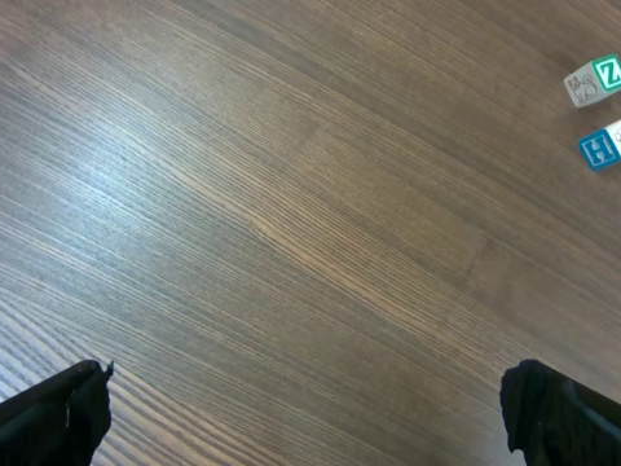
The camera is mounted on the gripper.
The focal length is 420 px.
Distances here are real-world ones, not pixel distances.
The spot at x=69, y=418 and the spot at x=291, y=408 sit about 8.8 inches from each other.
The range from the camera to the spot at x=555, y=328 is 13.2 inches.
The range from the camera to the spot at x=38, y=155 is 11.3 inches.
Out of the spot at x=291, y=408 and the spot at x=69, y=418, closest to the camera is the spot at x=69, y=418.
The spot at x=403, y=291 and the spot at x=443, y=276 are 1.4 inches apart.
